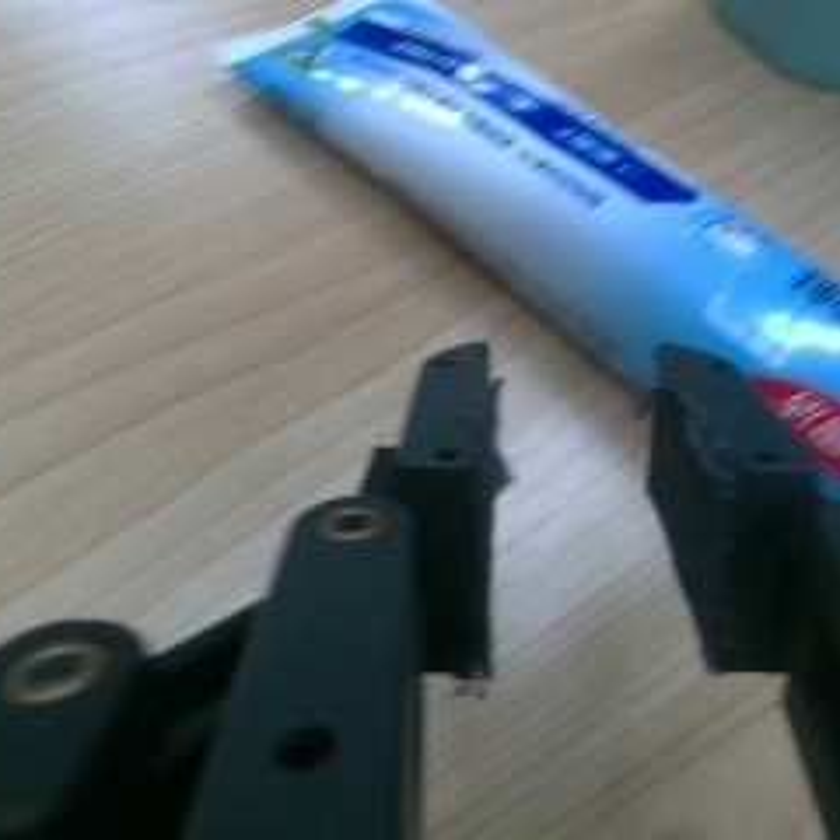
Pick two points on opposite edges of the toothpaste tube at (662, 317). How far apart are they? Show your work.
Real size ≈ 3.7 cm
Edge pixels: (622, 377), (737, 210)
Apparent size = sqrt((737 - 622)^2 + (377 - 210)^2) = 203 px
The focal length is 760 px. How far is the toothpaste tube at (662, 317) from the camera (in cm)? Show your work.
Depth = focal length * real size / apparent size = 760 * 3.7 / 203 = 13.9 cm
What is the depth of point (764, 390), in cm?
12.6
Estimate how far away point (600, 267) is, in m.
0.140
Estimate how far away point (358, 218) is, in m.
0.175
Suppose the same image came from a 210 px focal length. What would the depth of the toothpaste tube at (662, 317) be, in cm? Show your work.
Depth = focal length * real size / apparent size = 210 * 3.7 / 203 = 3.8 cm
